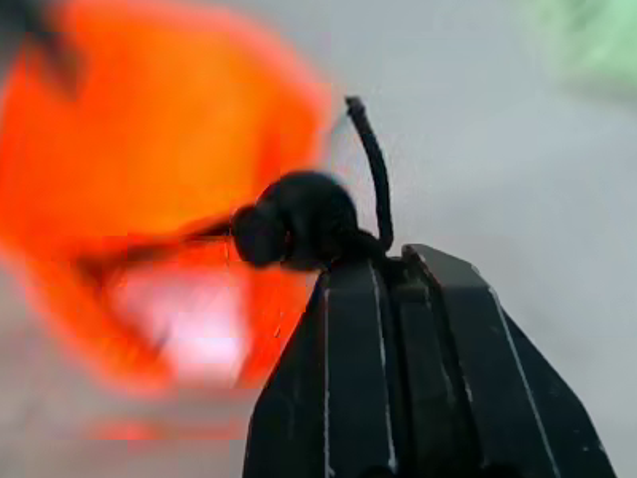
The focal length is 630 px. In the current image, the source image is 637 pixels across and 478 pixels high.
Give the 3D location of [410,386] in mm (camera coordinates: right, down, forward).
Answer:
(9, 15, 65)

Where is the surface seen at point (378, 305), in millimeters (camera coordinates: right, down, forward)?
(7, 8, 74)

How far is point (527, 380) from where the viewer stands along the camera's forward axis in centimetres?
6.6

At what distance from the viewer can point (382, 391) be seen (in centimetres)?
6.3

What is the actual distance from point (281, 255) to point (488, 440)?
0.040m

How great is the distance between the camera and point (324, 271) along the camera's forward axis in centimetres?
8.6

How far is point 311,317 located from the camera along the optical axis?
2.94 inches

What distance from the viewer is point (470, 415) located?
0.062 metres

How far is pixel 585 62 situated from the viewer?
1.300ft

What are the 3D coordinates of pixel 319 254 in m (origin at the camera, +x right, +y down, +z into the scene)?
(0.000, 0.002, 0.092)

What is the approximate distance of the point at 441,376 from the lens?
66mm

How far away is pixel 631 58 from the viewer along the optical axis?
41.0cm

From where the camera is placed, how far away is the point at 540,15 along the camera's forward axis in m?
0.405

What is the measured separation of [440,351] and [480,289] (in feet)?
0.039

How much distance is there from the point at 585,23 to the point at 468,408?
414mm
